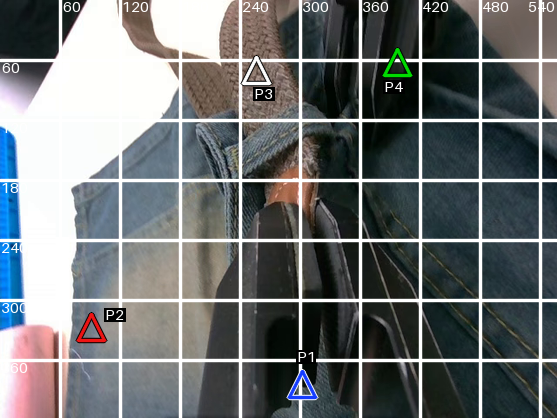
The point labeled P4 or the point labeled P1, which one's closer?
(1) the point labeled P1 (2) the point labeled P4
1
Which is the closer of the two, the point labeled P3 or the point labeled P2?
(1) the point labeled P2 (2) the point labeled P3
2
